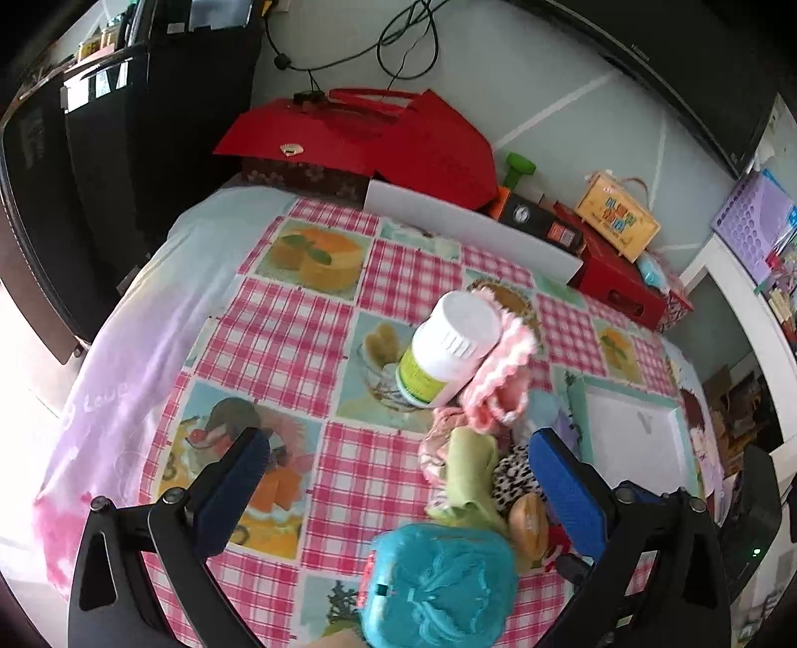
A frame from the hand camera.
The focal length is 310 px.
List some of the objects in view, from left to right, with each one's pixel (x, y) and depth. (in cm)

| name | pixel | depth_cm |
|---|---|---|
| red gift bag | [416, 142] | 37.4 |
| white bottle | [446, 351] | 20.5 |
| light green cloth | [472, 457] | 19.6 |
| black box | [510, 209] | 42.8 |
| red box | [605, 276] | 52.0 |
| yellow box | [628, 226] | 52.2 |

